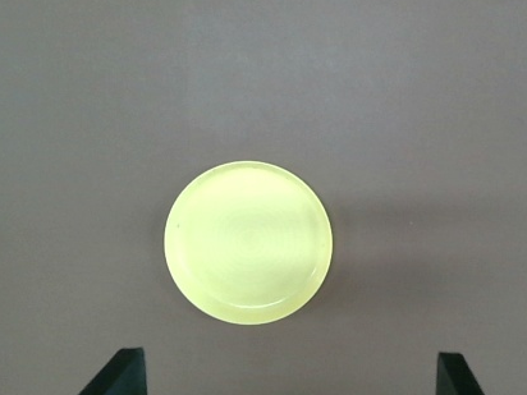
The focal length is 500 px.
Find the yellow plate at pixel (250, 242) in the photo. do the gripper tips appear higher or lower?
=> The gripper tips are lower in the photo.
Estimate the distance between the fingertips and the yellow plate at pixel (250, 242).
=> Something like 40.6 cm.
